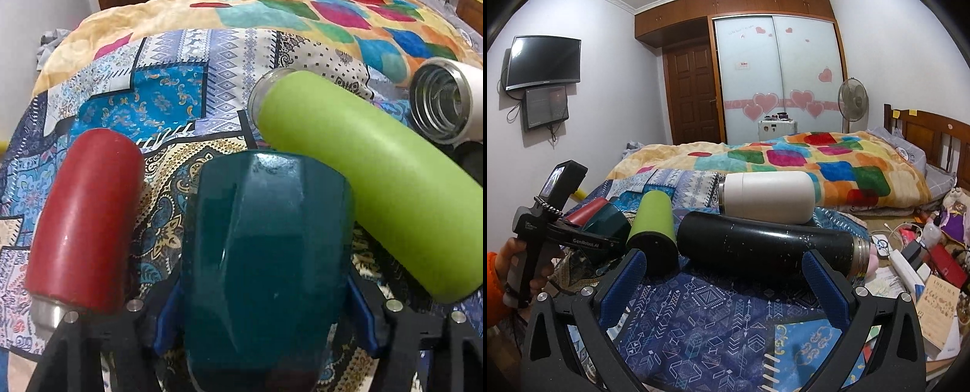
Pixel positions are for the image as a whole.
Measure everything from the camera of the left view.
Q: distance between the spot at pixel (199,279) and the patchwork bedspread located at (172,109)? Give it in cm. It's about 30.1 centimetres.
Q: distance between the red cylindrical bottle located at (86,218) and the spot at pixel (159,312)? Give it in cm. It's about 6.3 centimetres.
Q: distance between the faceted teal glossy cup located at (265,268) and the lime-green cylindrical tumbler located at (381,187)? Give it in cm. It's about 7.0 centimetres.
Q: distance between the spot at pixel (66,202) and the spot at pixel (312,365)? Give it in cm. It's about 13.3 centimetres.
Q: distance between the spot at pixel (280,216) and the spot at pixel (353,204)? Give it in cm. It's about 3.4 centimetres.
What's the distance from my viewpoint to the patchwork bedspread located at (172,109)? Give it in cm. That's 31.9 centimetres.
